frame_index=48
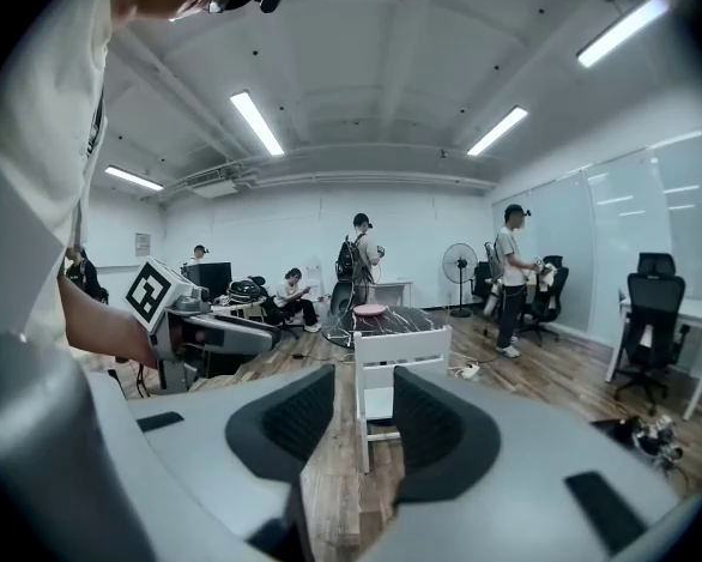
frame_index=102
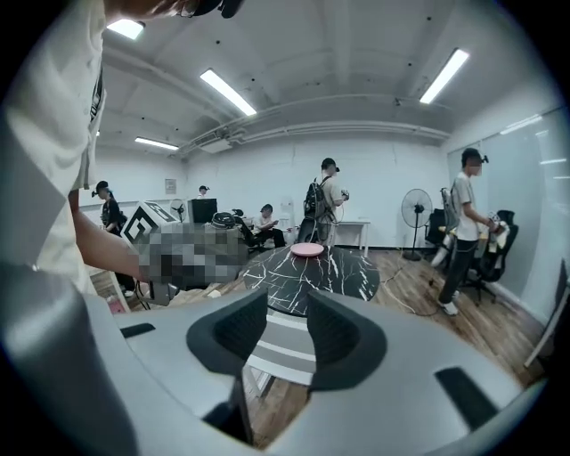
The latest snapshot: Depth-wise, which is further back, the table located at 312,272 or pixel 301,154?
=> The more distant is pixel 301,154.
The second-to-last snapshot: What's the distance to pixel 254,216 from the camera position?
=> That's 3.47 m.
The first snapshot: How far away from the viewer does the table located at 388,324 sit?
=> 1.09 m.
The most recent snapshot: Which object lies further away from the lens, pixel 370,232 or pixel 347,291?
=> Pixel 370,232 lies farther out.
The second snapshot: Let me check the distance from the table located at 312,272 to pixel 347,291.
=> Somewhere around 0.23 m.
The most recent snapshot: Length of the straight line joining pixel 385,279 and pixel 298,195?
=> Approximately 2.41 m.
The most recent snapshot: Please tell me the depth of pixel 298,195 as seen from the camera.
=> I'd say 3.14 m.
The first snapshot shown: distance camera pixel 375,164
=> The depth is 3.32 m.
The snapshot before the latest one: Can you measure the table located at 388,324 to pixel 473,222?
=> About 3.62 m apart.
